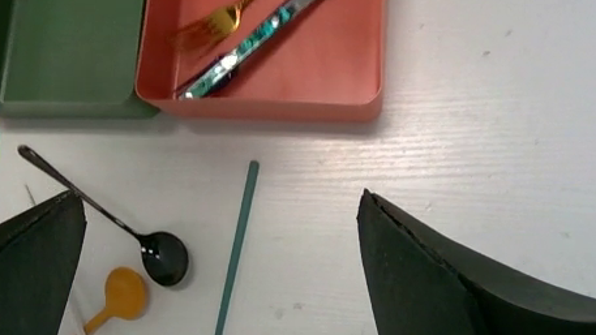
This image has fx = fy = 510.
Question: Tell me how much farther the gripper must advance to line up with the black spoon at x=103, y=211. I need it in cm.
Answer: approx. 15.2cm

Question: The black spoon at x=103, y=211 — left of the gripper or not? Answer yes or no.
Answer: yes

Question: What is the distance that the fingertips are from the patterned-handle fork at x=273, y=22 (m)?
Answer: approx. 0.290m

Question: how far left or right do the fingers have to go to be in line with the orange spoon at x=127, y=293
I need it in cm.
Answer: 8.7cm left

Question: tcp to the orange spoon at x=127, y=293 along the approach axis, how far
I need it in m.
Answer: approx. 0.087m

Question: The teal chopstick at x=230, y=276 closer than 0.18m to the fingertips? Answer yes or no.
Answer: no

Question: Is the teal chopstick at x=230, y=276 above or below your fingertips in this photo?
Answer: below

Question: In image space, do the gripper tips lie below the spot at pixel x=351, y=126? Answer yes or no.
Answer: yes

